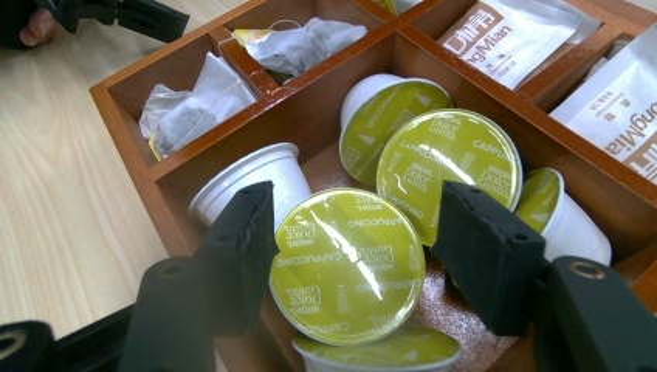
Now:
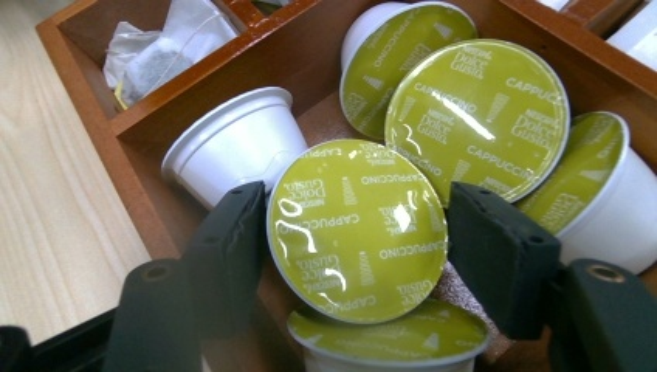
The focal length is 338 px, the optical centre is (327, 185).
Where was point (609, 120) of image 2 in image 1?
[552, 174]
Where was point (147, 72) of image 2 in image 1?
[178, 126]
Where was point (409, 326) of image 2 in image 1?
[394, 344]
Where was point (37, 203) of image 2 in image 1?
[69, 236]
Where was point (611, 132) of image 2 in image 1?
[552, 184]
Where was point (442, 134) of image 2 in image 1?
[423, 183]
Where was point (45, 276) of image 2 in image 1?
[72, 302]
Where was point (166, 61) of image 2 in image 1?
[193, 116]
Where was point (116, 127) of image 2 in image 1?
[155, 174]
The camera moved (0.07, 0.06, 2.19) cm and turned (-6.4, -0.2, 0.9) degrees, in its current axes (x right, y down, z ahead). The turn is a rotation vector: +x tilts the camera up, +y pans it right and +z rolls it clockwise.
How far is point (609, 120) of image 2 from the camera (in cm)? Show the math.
Match in image 1: (552, 174)
Lens distortion: small
With the camera's turn undone = (552, 174) rotated by (6.4, 0.2, -0.9) degrees = (556, 132)
Shift in x = 556 - 609 = -53 px
Pixels from centre = 556 - 327 = 229 px
Depth = (focal length × move right - pixels from centre × move ahead) / shift = (338 × 0.07 - 229 × 2.19) / (-53) = (23.66 - 501.51) / (-53) = -477.85 / (-53) = 9.0 cm
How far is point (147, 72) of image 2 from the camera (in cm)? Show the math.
Match in image 1: (178, 126)
Lens distortion: small
With the camera's turn undone = (178, 126) rotated by (6.4, 0.2, -0.9) degrees = (174, 89)
Shift in x = 174 - 147 = 27 px
Pixels from centre = 174 - 327 = -153 px
Depth = (focal length × move right - pixels from centre × move ahead) / shift = (338 × 0.07 - (-153) × 2.19) / 27 = (23.66 - (-335.07)) / 27 = 358.73 / 27 = 13.3 cm
